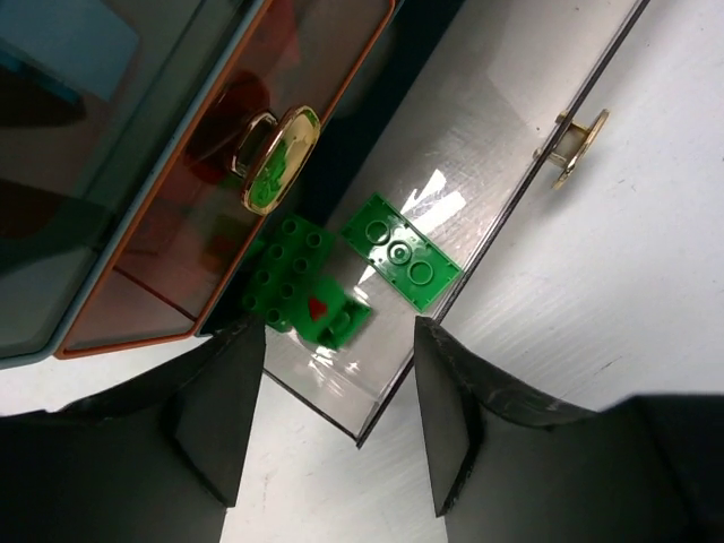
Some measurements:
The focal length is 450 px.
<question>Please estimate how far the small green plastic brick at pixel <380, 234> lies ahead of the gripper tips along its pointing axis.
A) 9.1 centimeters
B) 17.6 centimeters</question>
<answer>A</answer>
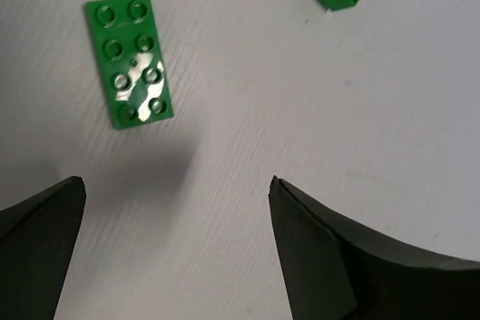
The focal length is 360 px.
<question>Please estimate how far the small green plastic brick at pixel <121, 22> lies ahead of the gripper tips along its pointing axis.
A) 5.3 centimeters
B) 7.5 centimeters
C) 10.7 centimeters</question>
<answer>B</answer>
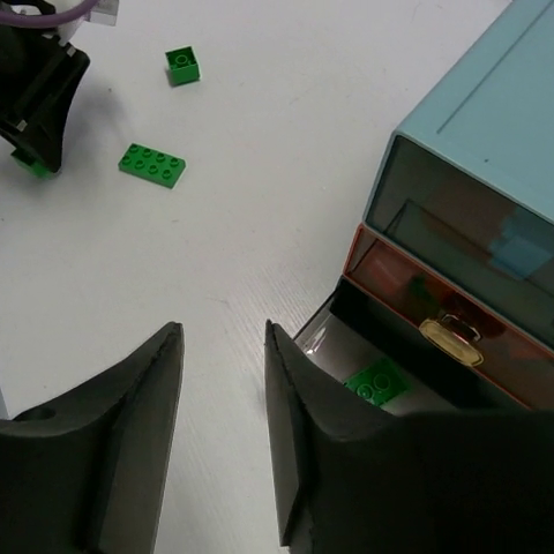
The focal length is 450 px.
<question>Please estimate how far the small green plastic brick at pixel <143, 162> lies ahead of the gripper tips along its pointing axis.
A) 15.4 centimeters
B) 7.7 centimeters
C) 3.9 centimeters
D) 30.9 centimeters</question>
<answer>D</answer>
